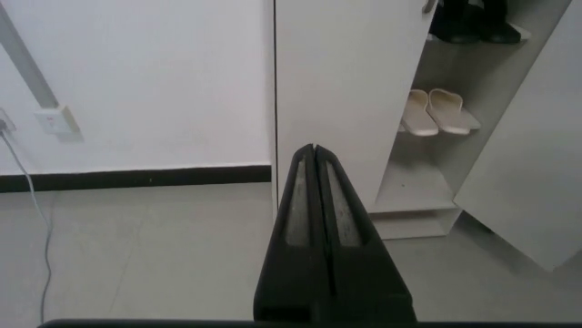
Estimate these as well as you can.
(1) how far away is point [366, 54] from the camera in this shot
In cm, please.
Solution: That's 54.5 cm.
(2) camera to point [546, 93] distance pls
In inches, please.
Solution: It's roughly 24.0 in from the lens.
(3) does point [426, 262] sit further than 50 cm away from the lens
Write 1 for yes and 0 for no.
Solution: 1
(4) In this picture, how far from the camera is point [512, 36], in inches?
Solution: The depth is 22.8 in.
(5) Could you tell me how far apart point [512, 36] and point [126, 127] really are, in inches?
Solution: Somewhere around 41.1 in.
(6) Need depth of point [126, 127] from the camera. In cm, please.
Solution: I'd say 95.2 cm.
